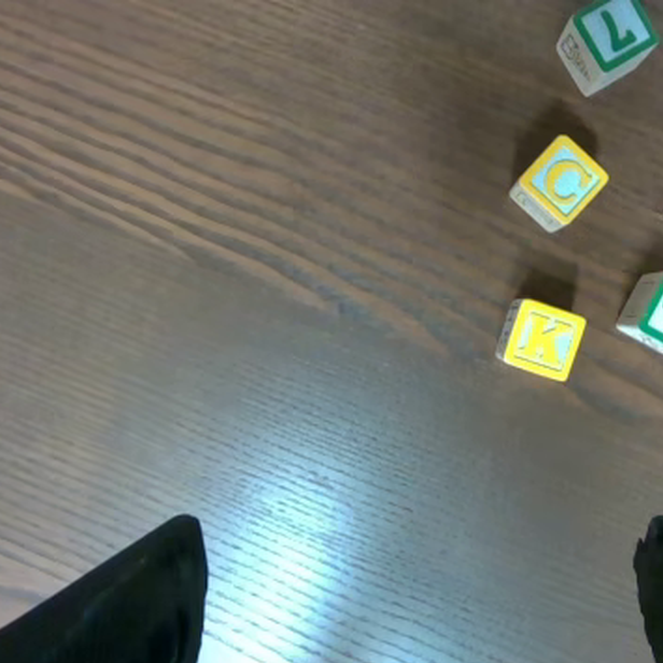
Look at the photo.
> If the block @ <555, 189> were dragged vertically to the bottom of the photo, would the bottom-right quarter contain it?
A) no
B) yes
B
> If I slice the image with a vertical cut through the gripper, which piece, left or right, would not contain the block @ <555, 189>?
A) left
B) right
A
